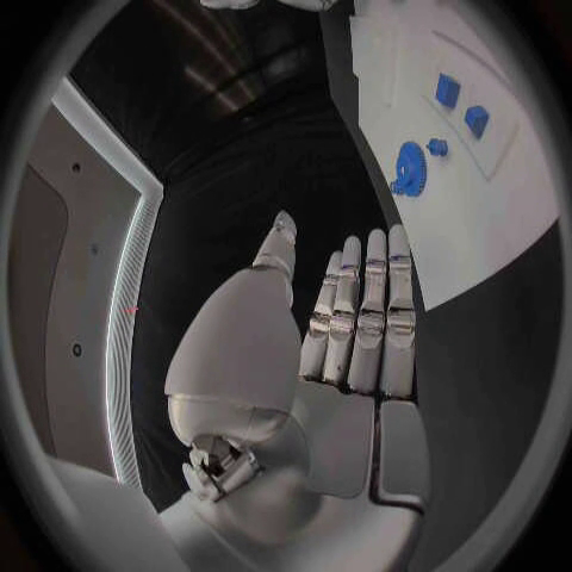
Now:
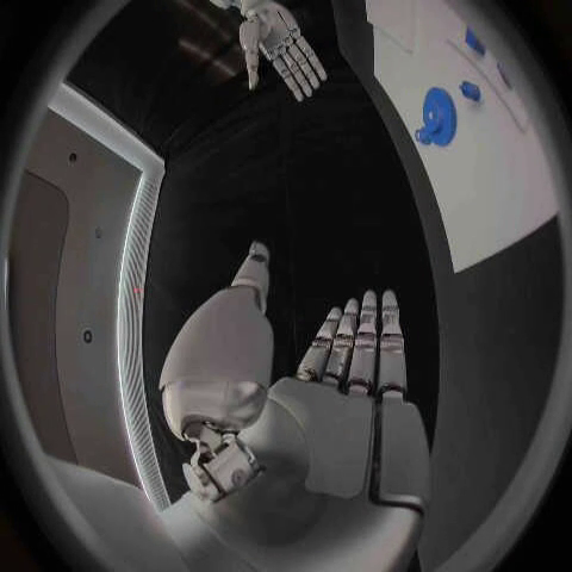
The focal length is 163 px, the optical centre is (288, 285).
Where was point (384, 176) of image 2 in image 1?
[369, 216]
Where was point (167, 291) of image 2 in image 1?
[158, 316]
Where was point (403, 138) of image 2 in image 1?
[382, 187]
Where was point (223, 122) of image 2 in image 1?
[221, 155]
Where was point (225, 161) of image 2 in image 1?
[221, 195]
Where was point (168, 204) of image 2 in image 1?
[164, 229]
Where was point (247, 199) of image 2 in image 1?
[240, 234]
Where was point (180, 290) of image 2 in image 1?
[171, 316]
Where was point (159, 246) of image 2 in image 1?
[152, 269]
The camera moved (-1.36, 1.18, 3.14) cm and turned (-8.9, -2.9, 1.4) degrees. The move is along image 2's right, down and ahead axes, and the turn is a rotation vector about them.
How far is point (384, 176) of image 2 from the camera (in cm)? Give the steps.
Same point in image 1: (369, 216)
Lens distortion: too large to triangulate
Depth: about 54.9 cm
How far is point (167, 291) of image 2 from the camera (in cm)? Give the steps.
Same point in image 1: (158, 316)
Lens distortion: too large to triangulate
Depth: about 95.5 cm
